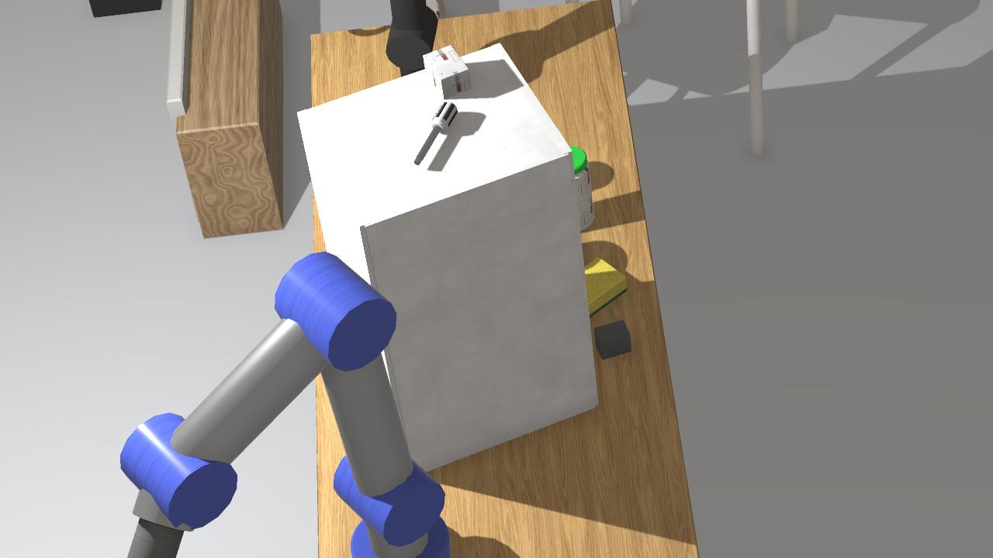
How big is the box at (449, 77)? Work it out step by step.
Real size ≈ 6.9 cm
Edges: (439, 50), (456, 94)
Size in pixels = √((456 − 439)² + (94 − 50)²) = 47 px
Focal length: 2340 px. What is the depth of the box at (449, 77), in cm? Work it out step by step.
Distance = focal length × real size ÷ size in pixels = 2340 × 6.9 ÷ 47 = 343.5 cm
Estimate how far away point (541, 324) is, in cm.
337.0
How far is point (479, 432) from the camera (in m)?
3.474
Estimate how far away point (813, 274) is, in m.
4.712
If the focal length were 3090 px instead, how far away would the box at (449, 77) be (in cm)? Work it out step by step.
Distance = focal length × real size ÷ size in pixels = 3090 × 6.9 ÷ 47 = 453.6 cm
